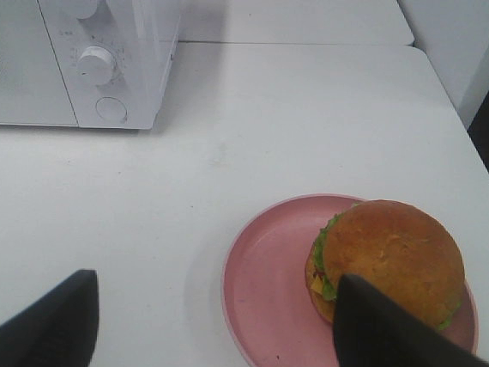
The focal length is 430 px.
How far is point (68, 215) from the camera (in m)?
0.452
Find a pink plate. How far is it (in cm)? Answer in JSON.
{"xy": [280, 334], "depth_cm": 34.5}
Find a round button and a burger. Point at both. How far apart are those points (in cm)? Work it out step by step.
Round button: at (111, 109), depth ≈ 50.8 cm
Burger: at (387, 242), depth ≈ 28.7 cm
Gap in the image plane ≈ 27.4 cm
Depth gap = 50.8 − 28.7 = 22.1 cm
Straight-line distance = √(gap in the image plane² + depth gap²) = √(27.4² + 22.1²) = 35.2 cm
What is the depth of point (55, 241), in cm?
42.9
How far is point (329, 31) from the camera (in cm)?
70.3
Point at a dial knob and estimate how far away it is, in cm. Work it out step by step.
Location: (95, 62)
Opposite edges: (77, 65), (116, 65)
Apparent size = 116 − 77 = 39 px
Real size ≈ 3.9 cm
Distance from the camera = focal length × real size / apparent size = 430 × 3.9 / 39 = 43.0 cm
